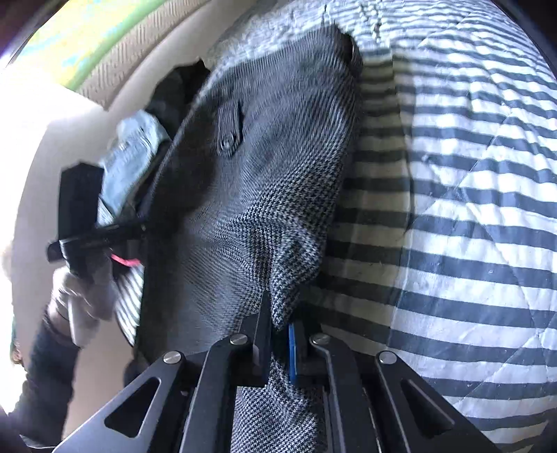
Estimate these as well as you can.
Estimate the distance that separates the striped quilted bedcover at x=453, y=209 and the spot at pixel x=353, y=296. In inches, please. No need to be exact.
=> 3
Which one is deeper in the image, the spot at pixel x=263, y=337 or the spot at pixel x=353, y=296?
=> spot at pixel x=353, y=296
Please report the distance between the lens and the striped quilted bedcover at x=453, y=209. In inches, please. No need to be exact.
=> 4
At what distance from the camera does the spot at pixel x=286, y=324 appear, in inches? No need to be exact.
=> 4
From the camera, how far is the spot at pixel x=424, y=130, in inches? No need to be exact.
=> 4
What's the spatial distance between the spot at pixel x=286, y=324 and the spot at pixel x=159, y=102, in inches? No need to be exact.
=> 19
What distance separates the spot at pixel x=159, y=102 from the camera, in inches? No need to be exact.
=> 13
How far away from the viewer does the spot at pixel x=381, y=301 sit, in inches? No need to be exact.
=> 4
